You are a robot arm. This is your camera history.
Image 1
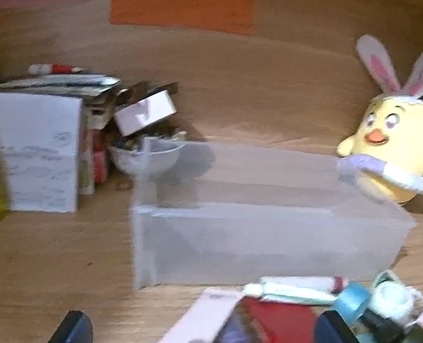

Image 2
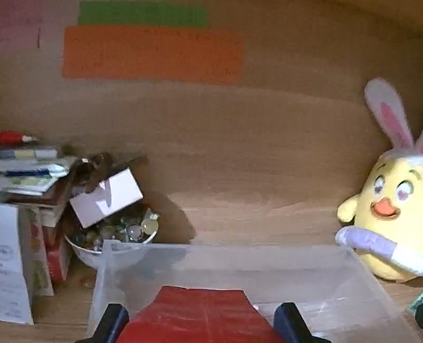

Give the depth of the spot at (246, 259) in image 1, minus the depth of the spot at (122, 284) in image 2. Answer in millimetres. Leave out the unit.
-41
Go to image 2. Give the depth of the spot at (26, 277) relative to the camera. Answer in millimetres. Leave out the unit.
243
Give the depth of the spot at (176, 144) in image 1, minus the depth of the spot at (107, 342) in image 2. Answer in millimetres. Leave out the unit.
282
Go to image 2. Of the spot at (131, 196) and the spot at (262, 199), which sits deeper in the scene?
spot at (262, 199)
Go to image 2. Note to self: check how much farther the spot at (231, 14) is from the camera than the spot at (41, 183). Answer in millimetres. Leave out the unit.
95
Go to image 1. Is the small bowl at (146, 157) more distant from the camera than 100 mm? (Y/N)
Y.
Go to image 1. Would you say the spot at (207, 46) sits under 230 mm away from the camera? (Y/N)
N.
